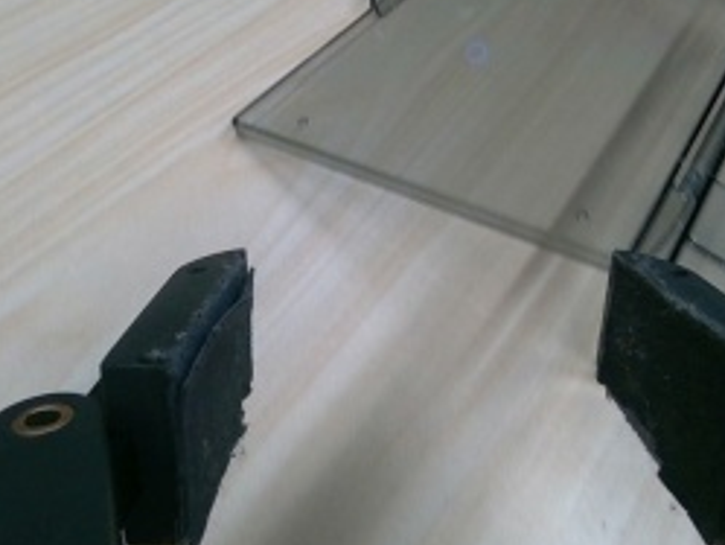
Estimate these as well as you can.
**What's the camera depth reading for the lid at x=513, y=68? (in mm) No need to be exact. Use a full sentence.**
As far as I can tell, the lid at x=513, y=68 is 234 millimeters from the camera.

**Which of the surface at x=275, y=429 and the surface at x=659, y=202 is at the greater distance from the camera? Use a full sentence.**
As for the surface at x=275, y=429 and the surface at x=659, y=202, the farther away is the surface at x=659, y=202.

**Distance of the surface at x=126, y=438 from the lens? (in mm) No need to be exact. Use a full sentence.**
Seen from the camera, the surface at x=126, y=438 lies at a depth of 69 millimeters.

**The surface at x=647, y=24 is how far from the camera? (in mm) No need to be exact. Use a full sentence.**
The depth of the surface at x=647, y=24 is 260 millimeters.

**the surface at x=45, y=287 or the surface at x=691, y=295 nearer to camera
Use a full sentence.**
Out of the surface at x=45, y=287 and the surface at x=691, y=295, closest to the camera is the surface at x=691, y=295.

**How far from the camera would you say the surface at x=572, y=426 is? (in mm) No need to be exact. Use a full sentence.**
The camera sees the surface at x=572, y=426 at a depth of 165 millimeters.

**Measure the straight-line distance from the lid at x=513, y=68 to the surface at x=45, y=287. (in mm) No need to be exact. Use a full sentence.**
The 3D distance between the lid at x=513, y=68 and the surface at x=45, y=287 comes to 175 millimeters.

